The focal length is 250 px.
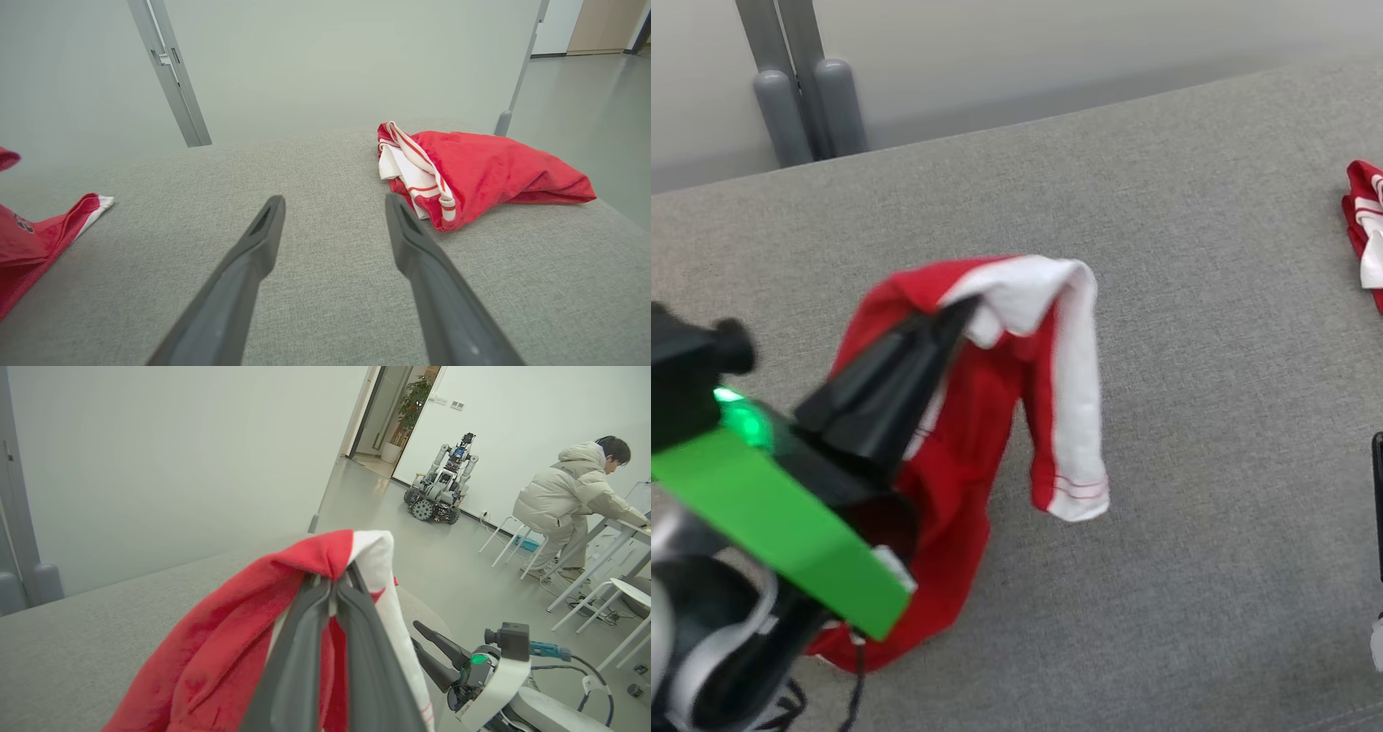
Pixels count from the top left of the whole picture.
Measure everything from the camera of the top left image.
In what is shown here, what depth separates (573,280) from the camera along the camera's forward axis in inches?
7.41

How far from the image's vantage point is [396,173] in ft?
0.920

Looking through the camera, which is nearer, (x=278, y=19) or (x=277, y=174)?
(x=277, y=174)

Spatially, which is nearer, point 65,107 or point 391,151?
point 391,151

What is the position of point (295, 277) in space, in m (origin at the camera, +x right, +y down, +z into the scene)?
(-0.023, 0.076, 0.203)

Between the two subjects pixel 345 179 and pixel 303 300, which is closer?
pixel 303 300

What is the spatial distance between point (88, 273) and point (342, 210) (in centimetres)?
23.9

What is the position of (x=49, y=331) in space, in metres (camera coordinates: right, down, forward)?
(-0.208, 0.113, 0.175)

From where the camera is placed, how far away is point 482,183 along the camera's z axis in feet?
0.777

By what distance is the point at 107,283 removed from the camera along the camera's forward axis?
206mm

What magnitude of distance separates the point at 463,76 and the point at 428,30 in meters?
0.181

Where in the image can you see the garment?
[35, 239]

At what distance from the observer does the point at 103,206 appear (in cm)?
28.4

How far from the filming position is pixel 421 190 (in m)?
0.249

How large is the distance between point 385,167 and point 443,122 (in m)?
0.260

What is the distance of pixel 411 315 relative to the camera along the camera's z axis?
0.177m

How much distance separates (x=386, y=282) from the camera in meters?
0.195

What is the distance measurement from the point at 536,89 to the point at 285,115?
2.582 m
